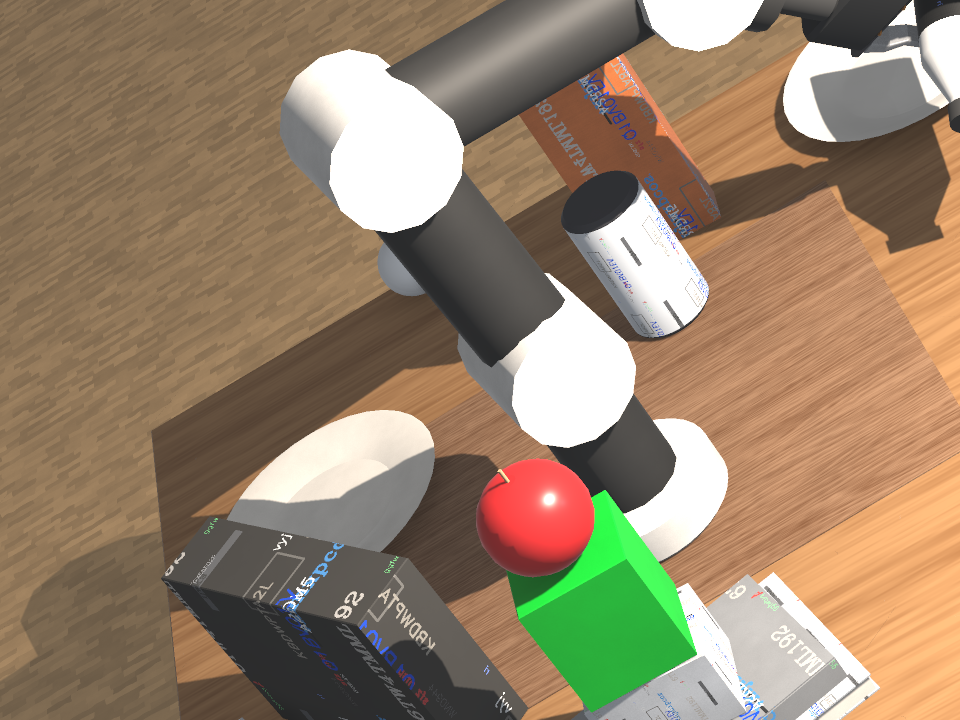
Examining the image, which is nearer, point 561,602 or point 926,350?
point 561,602

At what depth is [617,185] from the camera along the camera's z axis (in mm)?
2251

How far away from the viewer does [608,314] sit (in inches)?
92.96

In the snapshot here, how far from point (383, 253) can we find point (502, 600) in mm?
431

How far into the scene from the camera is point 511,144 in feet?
13.113

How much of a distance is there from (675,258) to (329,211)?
1895 mm

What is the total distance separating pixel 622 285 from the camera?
2266 mm

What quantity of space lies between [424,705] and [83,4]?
3.230m

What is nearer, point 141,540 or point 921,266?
point 921,266

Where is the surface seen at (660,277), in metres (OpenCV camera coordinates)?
(0.135, -0.062, 2.263)

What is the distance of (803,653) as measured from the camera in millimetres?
1917

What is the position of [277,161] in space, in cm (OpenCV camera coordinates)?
(-28.9, -28.3, 430.8)

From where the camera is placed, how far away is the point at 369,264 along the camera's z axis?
3.970m

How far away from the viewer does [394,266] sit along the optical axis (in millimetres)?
2494

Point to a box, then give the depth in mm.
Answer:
(335,629), 1993 mm

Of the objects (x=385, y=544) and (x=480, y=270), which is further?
(x=385, y=544)

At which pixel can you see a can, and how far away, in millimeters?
[635, 254], 2247 millimeters

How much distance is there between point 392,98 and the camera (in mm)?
1894

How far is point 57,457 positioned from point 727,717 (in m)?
2.256
